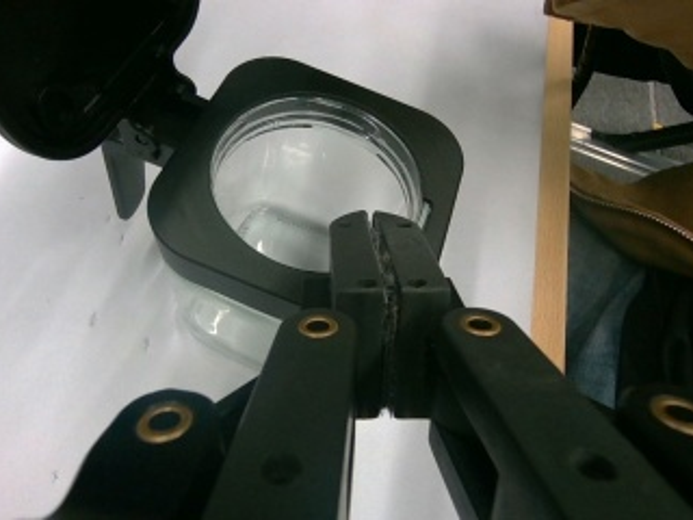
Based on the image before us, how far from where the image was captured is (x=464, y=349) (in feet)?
0.229

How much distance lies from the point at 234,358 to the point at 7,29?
0.124 m

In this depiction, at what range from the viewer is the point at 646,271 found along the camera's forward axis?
31.5 cm

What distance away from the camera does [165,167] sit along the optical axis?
12.2 cm

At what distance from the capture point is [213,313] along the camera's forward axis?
0.187m

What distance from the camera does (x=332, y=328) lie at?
0.250 ft

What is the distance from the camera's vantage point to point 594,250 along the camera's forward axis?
0.327 metres

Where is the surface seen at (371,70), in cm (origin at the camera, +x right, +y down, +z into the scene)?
(1.4, -10.8, 26.8)

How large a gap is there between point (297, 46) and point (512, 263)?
0.167 m

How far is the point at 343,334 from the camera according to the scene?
74 mm

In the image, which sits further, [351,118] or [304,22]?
[304,22]

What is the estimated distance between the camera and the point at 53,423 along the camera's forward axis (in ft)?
0.520

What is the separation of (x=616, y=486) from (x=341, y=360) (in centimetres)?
3.6

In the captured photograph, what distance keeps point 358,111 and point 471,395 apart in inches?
4.03

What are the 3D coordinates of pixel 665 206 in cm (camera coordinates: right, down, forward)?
(20.7, -3.5, 30.8)

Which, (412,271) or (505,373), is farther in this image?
(412,271)
